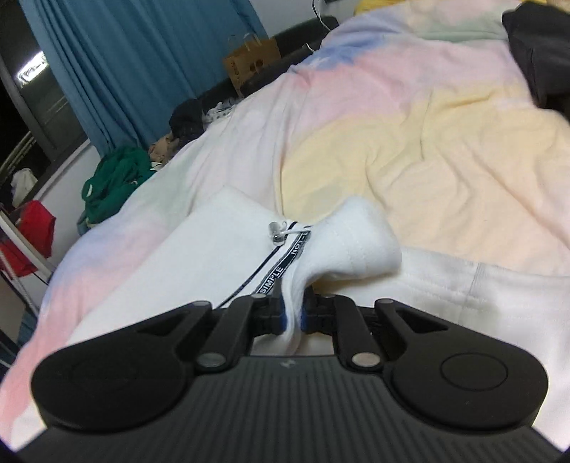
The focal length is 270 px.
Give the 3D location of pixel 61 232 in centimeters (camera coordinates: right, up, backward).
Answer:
(-134.6, -5.2, -113.7)

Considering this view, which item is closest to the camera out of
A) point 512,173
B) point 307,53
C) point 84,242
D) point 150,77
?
point 512,173

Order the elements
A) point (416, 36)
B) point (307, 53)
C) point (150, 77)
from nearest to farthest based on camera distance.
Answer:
point (416, 36), point (307, 53), point (150, 77)

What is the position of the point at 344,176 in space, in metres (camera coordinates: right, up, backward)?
(0.051, 0.044, -0.244)

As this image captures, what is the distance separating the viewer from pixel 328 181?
24.9 cm

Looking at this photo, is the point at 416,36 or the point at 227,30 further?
the point at 227,30

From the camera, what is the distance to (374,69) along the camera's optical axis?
394 mm

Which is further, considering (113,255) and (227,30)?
(227,30)

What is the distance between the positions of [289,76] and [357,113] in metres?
0.301

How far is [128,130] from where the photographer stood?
1.247 metres

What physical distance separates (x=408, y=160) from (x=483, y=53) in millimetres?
309

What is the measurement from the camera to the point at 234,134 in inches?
16.31

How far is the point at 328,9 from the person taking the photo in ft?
3.572

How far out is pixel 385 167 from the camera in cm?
22.7

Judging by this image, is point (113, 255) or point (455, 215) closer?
point (455, 215)

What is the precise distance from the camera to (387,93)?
321mm

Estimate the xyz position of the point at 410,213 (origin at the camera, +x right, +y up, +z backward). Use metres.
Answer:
(0.088, 0.007, -0.182)

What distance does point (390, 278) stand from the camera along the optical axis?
0.127 meters

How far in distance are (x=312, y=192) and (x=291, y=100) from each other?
25.4 cm

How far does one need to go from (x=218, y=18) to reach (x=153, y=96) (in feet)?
2.336

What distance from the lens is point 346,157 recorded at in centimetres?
26.2

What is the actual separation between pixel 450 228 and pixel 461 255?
2.4cm

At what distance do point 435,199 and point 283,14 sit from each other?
5.783 feet
